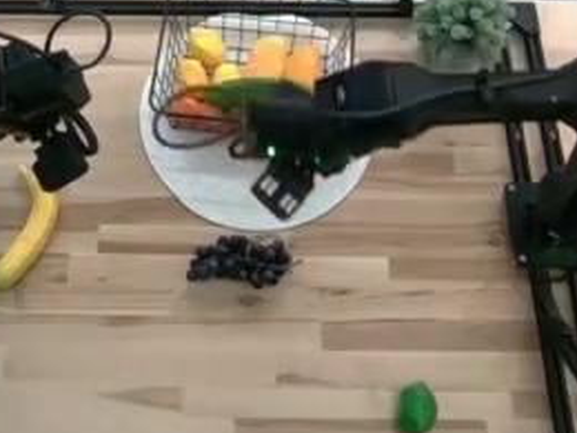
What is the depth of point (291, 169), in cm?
80.9
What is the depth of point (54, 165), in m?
0.838
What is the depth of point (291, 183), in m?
0.789
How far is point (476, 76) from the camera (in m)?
0.650
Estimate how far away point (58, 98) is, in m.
0.737
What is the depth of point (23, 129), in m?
0.809
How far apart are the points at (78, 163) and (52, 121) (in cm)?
5.9
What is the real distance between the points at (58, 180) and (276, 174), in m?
0.259
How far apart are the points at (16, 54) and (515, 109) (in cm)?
57.0
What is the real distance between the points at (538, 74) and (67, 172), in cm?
51.7
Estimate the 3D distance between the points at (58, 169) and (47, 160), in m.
0.018
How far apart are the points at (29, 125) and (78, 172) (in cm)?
7.9
